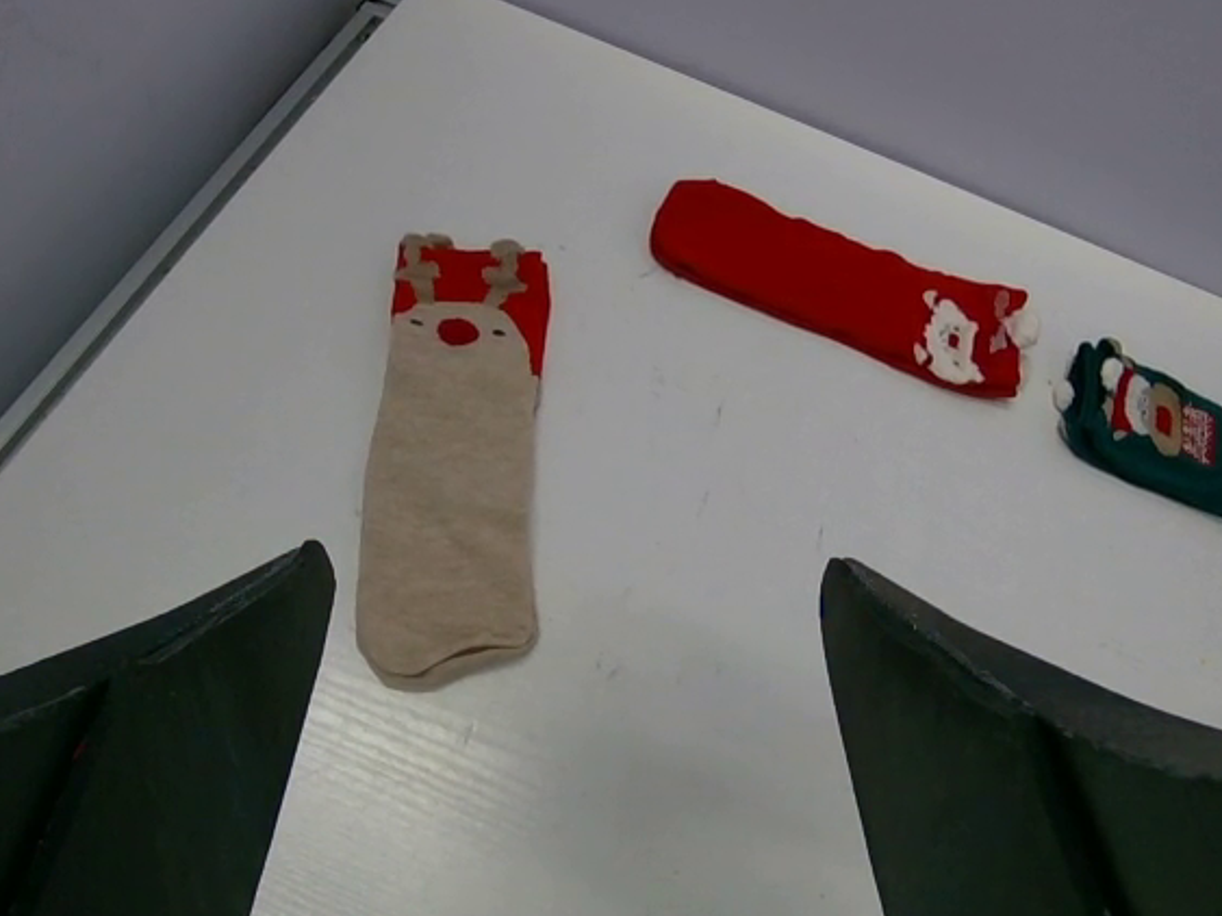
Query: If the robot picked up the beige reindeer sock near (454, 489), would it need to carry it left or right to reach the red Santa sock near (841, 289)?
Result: right
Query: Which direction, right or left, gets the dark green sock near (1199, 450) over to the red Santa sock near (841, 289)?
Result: left
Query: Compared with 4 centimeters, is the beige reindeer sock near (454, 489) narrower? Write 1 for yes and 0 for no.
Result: 0
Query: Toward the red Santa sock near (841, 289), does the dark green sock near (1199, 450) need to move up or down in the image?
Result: up
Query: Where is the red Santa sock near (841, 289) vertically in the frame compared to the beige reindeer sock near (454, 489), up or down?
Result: up
